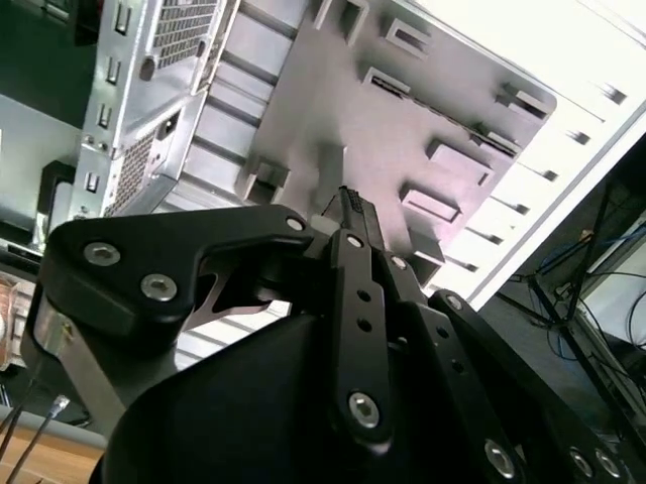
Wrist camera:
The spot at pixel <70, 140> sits 20.4cm from the camera.
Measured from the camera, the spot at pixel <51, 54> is 26.3cm away.
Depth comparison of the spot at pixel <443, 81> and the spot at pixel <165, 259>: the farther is the spot at pixel <443, 81>.
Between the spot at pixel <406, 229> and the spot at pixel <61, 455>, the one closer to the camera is the spot at pixel <406, 229>.
